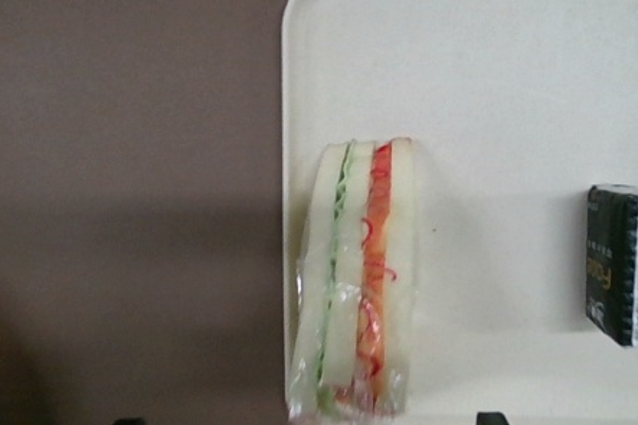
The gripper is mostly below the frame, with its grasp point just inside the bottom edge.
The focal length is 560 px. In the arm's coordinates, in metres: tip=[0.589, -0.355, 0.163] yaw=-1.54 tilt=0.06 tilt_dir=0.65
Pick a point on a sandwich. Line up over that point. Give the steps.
Sandwich: pixel (355, 291)
Where the gripper would land: (363, 349)
Error right in the picture ≈ -0.004 m
Error up in the picture ≈ 0.020 m
Picture right, in the arm's axes = (cos(yaw), sin(yaw)) = (cos(-1.54), sin(-1.54)) = (0.031, -1.000)
Picture up, in the arm's axes = (-sin(yaw), cos(yaw)) = (1.000, 0.031)
Move = error right × picture right + error up × picture up = -0.004 × (0.031, -1.000) + 0.020 × (1.000, 0.031) = (0.020, 0.005) m
New position = tip + move = (0.589, -0.355) + (0.020, 0.005) = (0.609, -0.350) m
Distance to move = √(0.020² + 0.005²) = 0.021 m
Lined up before moving (within 0.02 m)? 0.021 ≥ 0.02, so no
